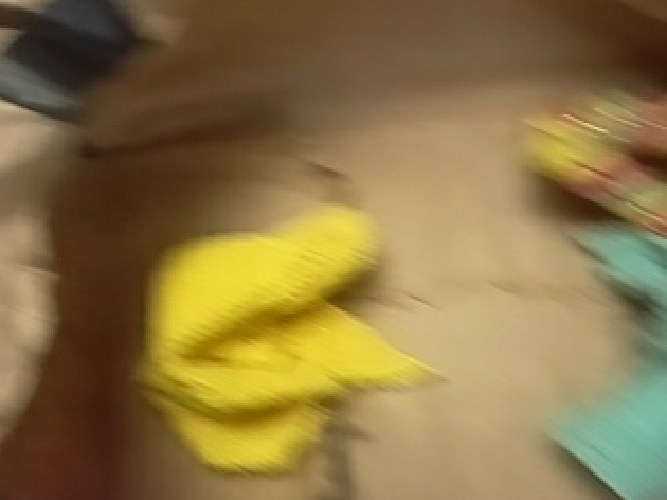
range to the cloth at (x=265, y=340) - 21.8 centimeters
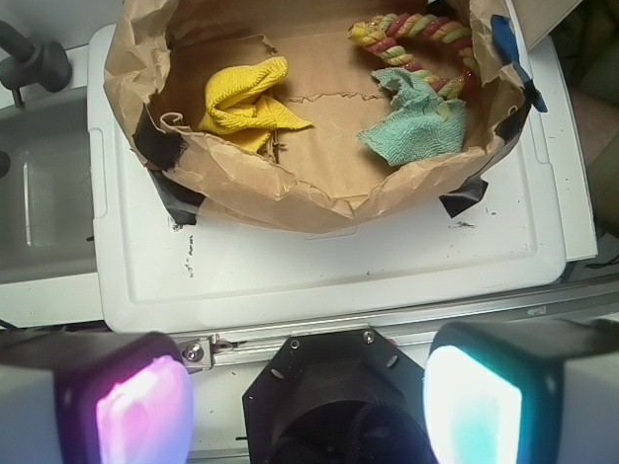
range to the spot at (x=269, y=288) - 26.9 centimeters
